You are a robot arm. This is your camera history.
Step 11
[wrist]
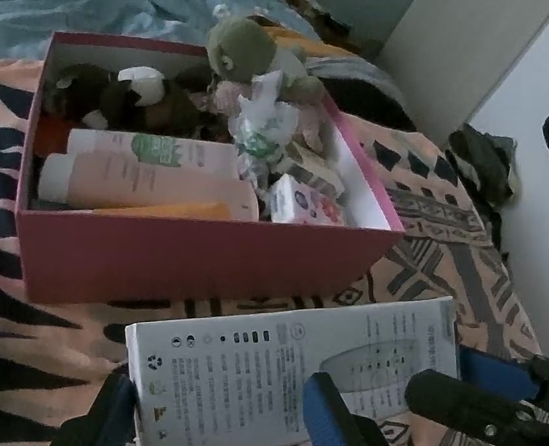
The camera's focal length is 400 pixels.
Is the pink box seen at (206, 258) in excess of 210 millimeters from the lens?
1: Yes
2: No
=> 1: Yes
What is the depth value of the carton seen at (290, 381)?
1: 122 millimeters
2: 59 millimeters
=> 1: 122 millimeters
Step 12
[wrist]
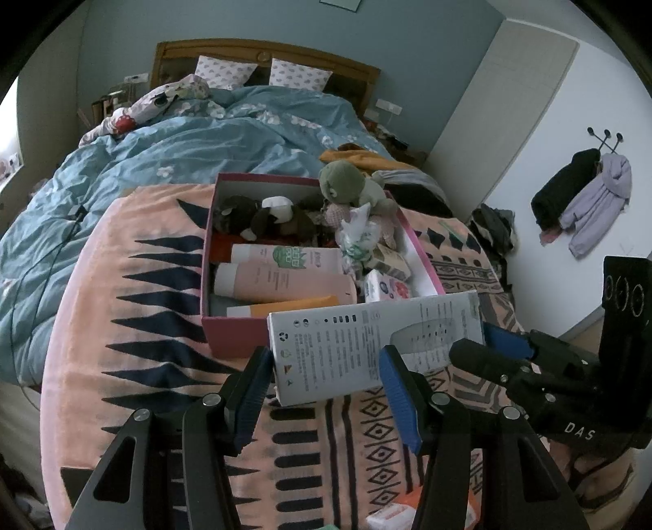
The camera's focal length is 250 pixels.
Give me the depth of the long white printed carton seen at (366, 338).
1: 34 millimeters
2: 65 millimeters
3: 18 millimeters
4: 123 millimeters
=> 4: 123 millimeters
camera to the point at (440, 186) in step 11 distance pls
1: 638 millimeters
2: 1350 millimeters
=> 1: 638 millimeters
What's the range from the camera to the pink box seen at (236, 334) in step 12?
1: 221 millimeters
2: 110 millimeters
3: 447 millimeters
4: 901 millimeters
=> 1: 221 millimeters
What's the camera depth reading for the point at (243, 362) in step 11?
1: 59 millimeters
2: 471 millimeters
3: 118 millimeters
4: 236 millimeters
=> 3: 118 millimeters
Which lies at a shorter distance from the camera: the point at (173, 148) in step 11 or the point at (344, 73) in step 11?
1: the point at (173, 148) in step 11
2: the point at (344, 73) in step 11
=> 1: the point at (173, 148) in step 11
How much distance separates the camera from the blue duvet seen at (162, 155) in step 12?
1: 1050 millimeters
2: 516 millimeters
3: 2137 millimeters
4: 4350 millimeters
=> 2: 516 millimeters
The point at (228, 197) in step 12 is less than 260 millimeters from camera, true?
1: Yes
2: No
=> 2: No
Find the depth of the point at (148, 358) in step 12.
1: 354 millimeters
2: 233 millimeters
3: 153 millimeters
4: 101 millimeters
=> 2: 233 millimeters
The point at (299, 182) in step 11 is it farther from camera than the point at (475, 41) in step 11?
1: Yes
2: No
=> 2: No
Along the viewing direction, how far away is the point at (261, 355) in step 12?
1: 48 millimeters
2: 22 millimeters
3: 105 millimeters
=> 3: 105 millimeters
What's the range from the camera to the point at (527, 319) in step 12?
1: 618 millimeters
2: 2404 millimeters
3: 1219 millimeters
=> 3: 1219 millimeters
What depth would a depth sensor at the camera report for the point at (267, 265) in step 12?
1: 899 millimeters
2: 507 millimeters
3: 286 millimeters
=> 3: 286 millimeters
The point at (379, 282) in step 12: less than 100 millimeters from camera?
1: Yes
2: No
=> 2: No
